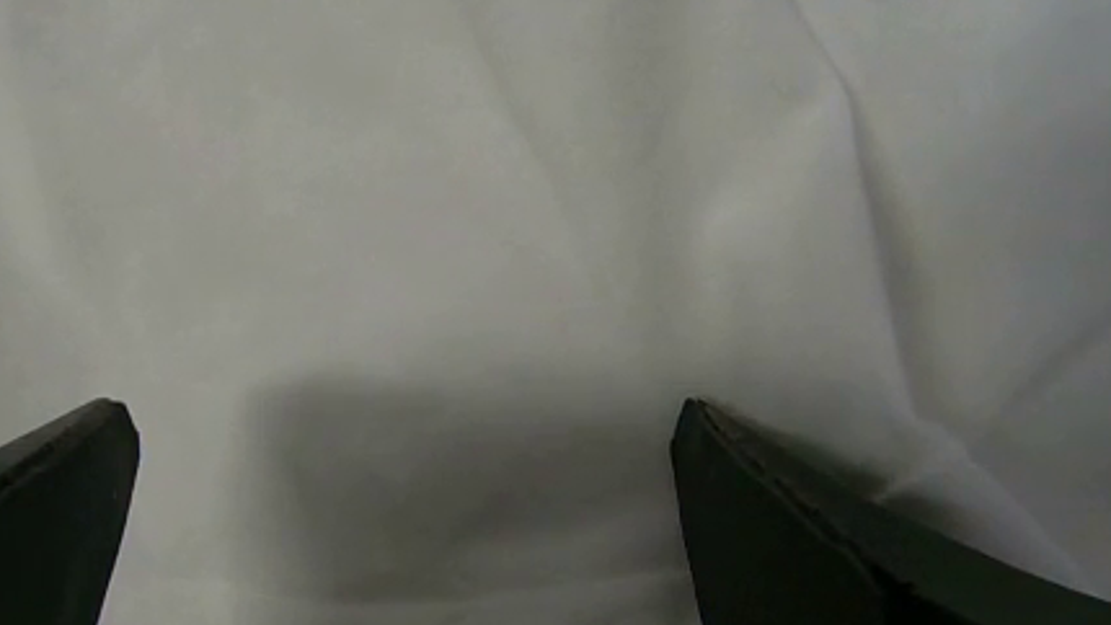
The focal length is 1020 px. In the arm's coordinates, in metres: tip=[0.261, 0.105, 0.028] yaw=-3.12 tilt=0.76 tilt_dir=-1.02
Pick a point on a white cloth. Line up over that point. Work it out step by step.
White cloth: at (399, 83)
Spot straight below the gripper: (447, 401)
Error right in the picture ≈ -0.008 m
Error up in the picture ≈ 0.049 m
Picture right, in the arm's axes = (cos(yaw), sin(yaw)) = (cos(-3.12), sin(-3.12)) = (-1.000, -0.022)
Picture up, in the arm's axes = (-sin(yaw), cos(yaw)) = (0.022, -1.000)
Move = error right × picture right + error up × picture up = -0.008 × (-1.000, -0.022) + 0.049 × (0.022, -1.000) = (0.009, -0.049) m
Goal = tip + move = (0.261, 0.105) + (0.009, -0.049) = (0.270, 0.056) m
Length of the move = √(0.009² + (-0.049)²) = 0.050 m
Lined up before moving (within 0.02 m)? 0.050 ≥ 0.02, so no
